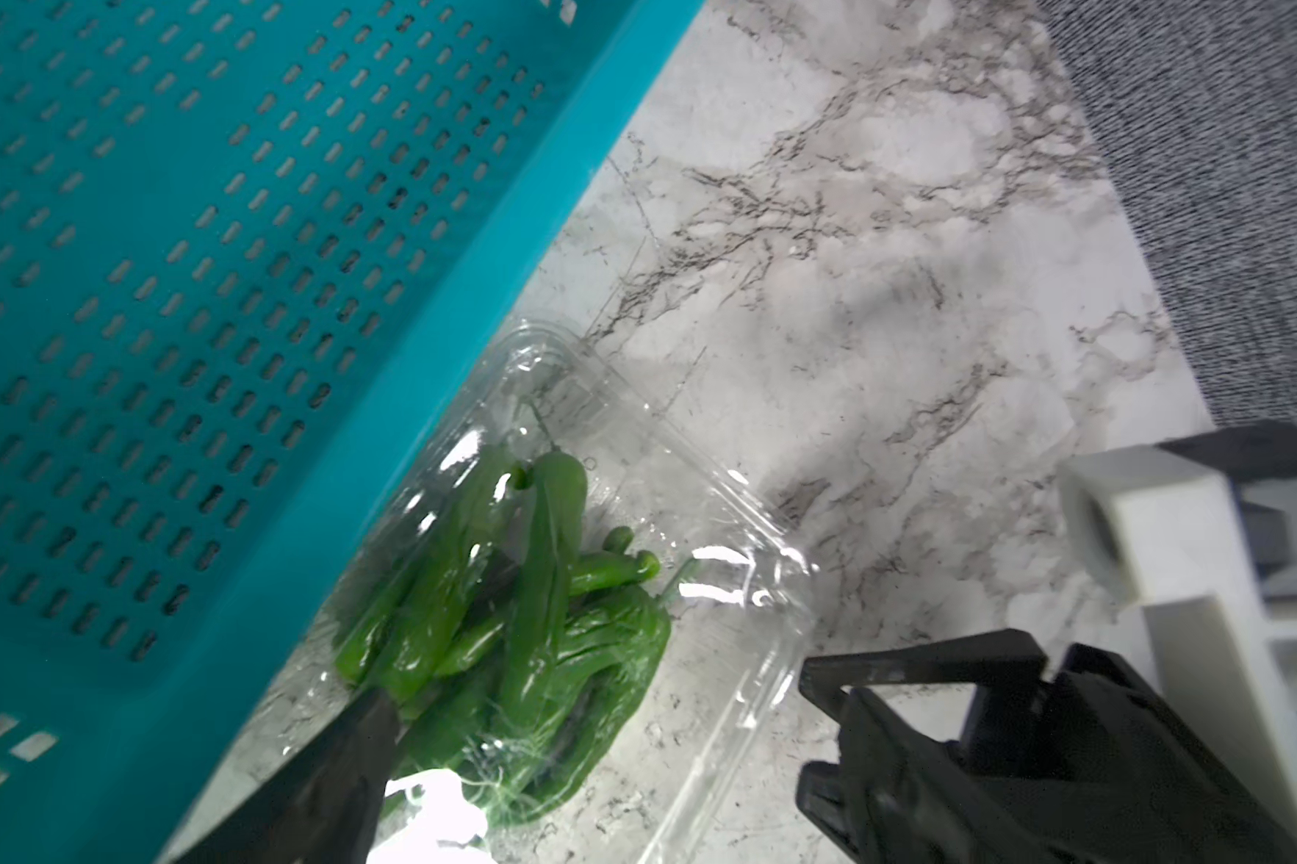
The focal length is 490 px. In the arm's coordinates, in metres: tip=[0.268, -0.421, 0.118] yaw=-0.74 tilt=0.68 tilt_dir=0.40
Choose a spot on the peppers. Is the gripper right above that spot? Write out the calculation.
Peppers: at (536, 592)
Where the gripper would land: (548, 639)
Error right in the picture ≈ -0.002 m
Error up in the picture ≈ 0.011 m
Picture right, in the arm's axes = (cos(yaw), sin(yaw)) = (cos(-0.74), sin(-0.74)) = (0.738, -0.674)
Picture up, in the arm's axes = (-sin(yaw), cos(yaw)) = (0.674, 0.738)
Move = error right * picture right + error up * picture up = -0.002 * (0.738, -0.674) + 0.011 * (0.674, 0.738) = (0.006, 0.009) m
Target = tip + move = (0.268, -0.421) + (0.006, 0.009) = (0.274, -0.412) m
Distance to move = sqrt(0.006^2 + 0.009^2) = 0.011 m
Lined up (within 0.02 m)? 0.011 < 0.02, so yes
